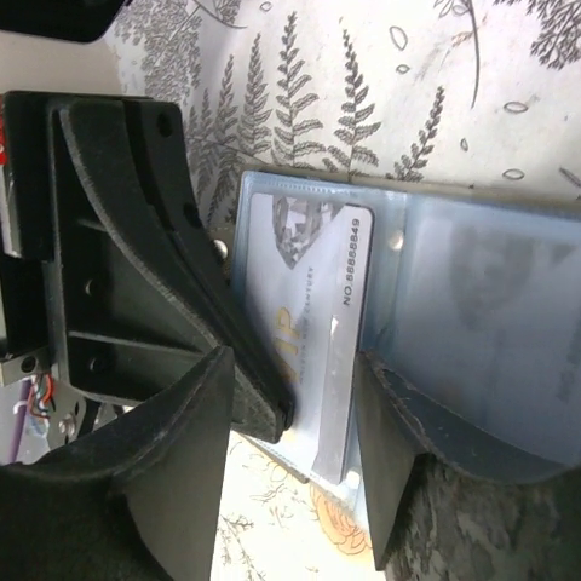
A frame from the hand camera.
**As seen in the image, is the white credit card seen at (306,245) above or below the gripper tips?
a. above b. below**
a. above

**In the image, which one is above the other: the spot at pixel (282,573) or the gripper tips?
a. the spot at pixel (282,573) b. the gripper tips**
b. the gripper tips

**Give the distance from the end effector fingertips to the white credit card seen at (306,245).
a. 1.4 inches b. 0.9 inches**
a. 1.4 inches

